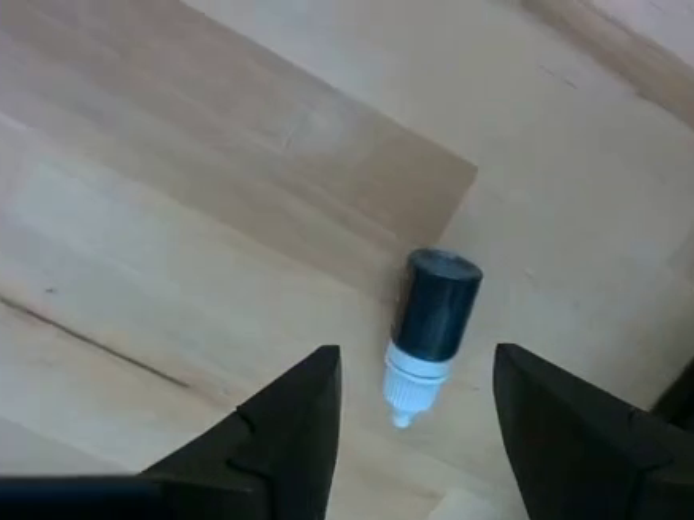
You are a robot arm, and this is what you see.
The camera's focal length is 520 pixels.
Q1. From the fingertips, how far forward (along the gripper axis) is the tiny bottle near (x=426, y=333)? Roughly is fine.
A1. That'd be 2 cm.

